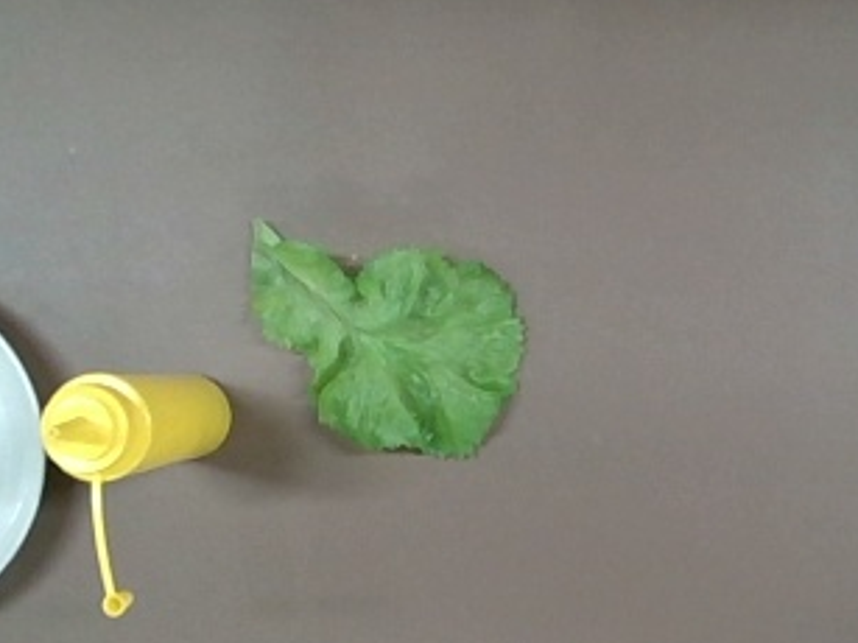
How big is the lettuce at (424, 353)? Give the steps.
True size ≈ 14.4 cm
Endpoints: (262, 326), (518, 370)
Apparent size = √((518 - 262)² + (370 - 326)²) = 260 px
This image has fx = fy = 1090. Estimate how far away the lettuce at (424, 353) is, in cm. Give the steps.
Distance = focal length · true size / apparent size = 1090 · 14.4 / 260 = 60.4 cm
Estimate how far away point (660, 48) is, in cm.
60.4
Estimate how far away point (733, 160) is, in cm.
60.6
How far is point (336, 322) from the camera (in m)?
0.60
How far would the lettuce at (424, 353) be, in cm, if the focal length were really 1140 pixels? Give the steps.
Distance = focal length · true size / apparent size = 1140 · 14.4 / 260 = 63.1 cm
